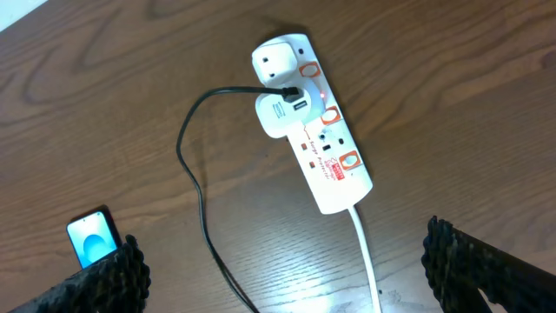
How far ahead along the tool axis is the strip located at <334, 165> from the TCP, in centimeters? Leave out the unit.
20.8
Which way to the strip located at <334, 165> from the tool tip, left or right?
right
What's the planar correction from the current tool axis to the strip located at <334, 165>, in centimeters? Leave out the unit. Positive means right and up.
(6.4, -6.9)
